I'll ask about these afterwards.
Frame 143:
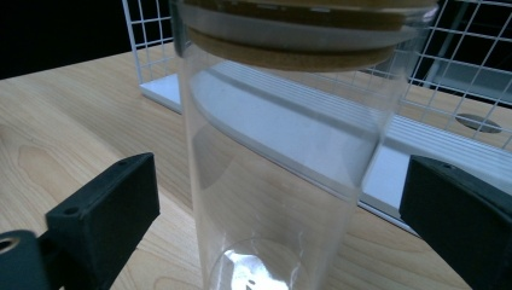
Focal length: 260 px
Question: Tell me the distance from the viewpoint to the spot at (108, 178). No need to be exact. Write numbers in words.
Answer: seven centimetres

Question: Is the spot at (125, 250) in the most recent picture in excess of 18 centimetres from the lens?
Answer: no

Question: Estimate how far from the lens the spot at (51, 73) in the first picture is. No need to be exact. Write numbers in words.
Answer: thirty-nine centimetres

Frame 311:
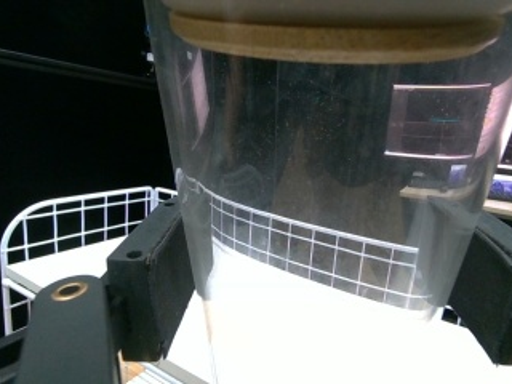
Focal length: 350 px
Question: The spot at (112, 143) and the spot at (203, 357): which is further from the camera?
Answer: the spot at (112, 143)

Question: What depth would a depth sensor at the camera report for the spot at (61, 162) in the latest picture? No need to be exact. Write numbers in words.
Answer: one hundred eight centimetres

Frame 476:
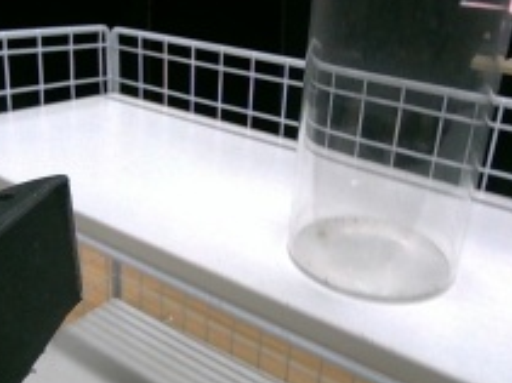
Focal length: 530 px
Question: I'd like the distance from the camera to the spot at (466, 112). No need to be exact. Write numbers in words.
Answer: sixteen centimetres

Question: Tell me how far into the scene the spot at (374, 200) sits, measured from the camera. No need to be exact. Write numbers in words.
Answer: seventeen centimetres

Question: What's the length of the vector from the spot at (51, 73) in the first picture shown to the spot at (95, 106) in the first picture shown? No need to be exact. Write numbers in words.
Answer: fifteen centimetres

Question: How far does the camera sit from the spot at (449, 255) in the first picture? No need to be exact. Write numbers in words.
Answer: eight centimetres

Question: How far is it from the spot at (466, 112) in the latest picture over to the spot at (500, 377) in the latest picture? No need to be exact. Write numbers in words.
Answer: eight centimetres

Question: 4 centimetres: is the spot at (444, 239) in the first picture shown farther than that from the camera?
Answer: yes

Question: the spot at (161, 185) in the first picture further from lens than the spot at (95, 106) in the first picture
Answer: no

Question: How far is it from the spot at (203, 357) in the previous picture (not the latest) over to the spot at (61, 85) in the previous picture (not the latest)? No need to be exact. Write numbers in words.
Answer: one hundred six centimetres

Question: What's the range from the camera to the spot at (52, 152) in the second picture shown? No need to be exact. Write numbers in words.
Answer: one hundred five centimetres

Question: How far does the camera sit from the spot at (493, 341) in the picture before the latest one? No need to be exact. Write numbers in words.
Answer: seven centimetres

